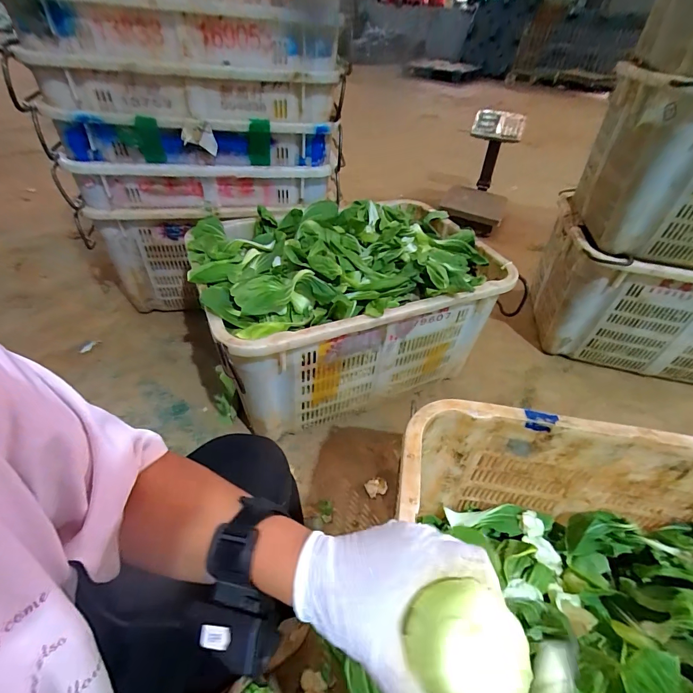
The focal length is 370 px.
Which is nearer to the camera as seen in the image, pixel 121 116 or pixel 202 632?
pixel 202 632

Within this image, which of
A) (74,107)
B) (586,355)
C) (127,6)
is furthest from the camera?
(586,355)

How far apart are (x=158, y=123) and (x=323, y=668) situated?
3.582 ft

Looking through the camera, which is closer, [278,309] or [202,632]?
[202,632]

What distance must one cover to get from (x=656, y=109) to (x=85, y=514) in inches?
43.76

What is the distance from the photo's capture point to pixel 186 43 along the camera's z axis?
0.742 meters

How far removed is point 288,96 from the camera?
2.814 feet

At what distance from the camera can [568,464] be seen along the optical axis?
0.583 metres

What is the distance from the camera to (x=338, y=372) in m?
0.772

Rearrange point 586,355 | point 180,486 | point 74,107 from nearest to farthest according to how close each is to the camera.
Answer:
point 180,486 < point 74,107 < point 586,355

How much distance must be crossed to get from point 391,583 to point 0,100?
2863 millimetres

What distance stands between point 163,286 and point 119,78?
51.6cm

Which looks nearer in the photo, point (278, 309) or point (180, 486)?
point (180, 486)

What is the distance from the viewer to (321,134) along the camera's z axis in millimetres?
891

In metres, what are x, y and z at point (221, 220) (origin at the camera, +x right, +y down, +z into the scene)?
(-0.314, -0.316, 0.923)

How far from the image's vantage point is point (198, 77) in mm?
759

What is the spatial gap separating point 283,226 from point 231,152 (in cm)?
20.0

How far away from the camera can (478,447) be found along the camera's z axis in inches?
23.00

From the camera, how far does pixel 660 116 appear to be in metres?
0.735

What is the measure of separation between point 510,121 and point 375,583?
2.080 m

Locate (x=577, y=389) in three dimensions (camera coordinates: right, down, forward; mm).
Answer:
(692, 130, 1099)

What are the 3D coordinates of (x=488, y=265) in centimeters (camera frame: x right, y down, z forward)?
(34.3, -19.4, 88.6)

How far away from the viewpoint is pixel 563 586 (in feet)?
1.984
